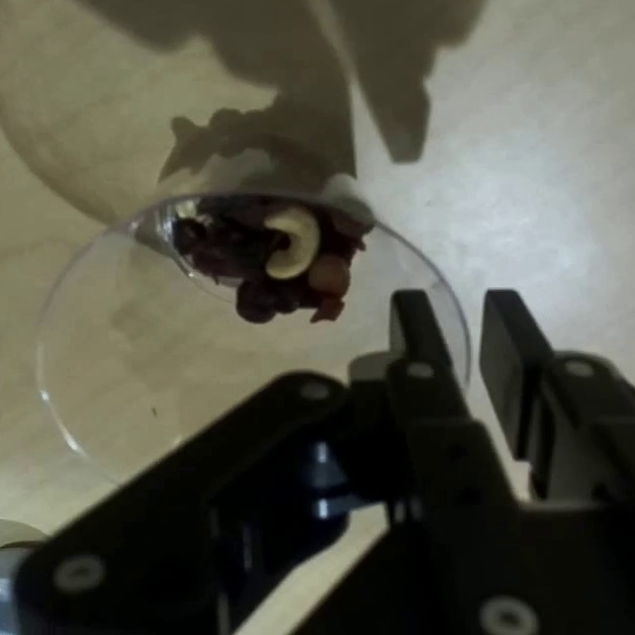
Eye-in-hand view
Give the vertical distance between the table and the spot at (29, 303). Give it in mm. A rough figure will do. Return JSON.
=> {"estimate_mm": 0}
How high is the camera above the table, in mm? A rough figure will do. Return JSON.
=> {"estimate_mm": 188}
